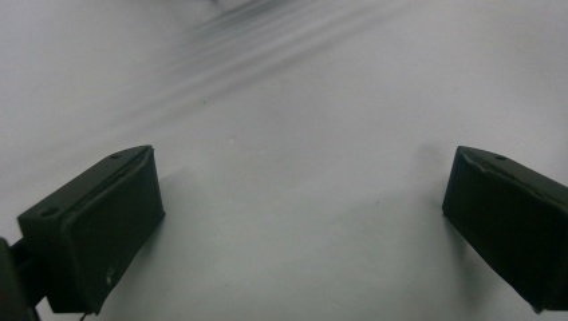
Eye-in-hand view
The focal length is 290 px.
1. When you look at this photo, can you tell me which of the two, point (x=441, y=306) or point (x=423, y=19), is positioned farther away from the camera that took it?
point (x=423, y=19)
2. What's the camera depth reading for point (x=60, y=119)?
roughly 11.1 centimeters
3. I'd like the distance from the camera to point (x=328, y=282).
roughly 9.1 centimeters
